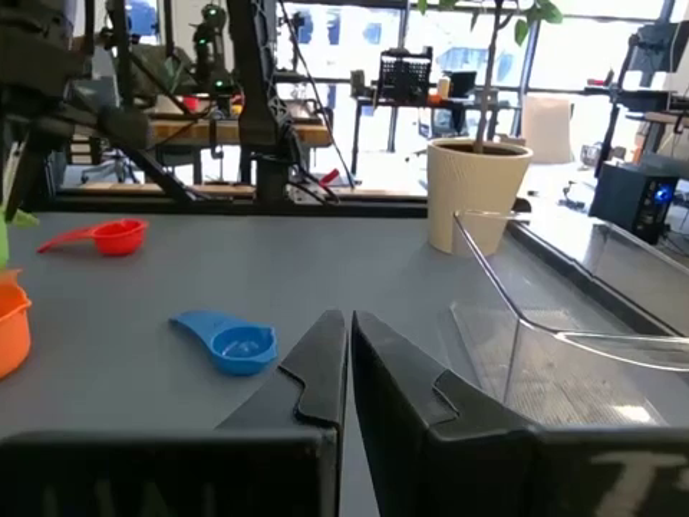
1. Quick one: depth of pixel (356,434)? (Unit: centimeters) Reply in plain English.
Around 31.1 cm.
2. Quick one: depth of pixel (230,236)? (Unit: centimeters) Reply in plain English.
Around 67.2 cm.
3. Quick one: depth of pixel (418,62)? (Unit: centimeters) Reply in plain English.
Around 426.4 cm.
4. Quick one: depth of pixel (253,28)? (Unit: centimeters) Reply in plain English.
Around 59.5 cm.
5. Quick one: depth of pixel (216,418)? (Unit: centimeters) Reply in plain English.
Around 31.4 cm.
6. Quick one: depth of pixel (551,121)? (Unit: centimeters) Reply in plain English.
Around 502.5 cm.
